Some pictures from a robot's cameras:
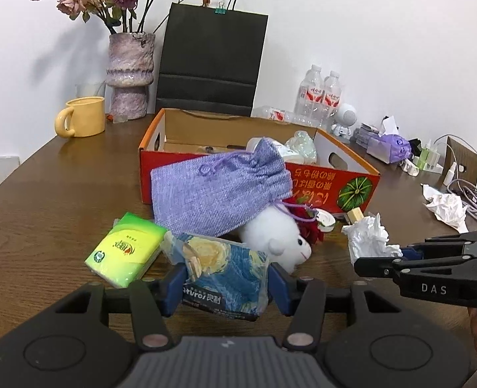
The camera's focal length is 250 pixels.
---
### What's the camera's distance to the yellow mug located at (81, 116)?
43.7 cm

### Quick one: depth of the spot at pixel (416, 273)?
13.3 cm

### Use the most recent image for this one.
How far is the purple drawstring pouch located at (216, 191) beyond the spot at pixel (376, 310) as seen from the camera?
14.6 cm

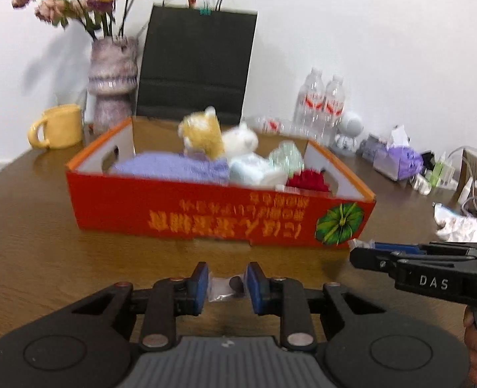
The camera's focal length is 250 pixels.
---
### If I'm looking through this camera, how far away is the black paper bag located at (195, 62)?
51.2 cm

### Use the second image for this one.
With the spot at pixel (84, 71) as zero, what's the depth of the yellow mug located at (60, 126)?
-16.5 cm

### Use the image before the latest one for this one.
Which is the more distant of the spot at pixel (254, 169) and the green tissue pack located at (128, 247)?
the spot at pixel (254, 169)

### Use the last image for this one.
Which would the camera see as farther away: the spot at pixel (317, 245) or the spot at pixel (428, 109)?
the spot at pixel (428, 109)

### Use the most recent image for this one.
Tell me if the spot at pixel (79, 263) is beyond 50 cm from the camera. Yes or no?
no

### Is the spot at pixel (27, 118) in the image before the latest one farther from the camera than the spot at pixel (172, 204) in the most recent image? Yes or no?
yes

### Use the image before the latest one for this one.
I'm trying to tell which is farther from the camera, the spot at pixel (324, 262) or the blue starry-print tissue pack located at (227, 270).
the spot at pixel (324, 262)

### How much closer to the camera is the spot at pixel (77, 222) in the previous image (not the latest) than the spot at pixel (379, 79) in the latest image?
42.4 cm

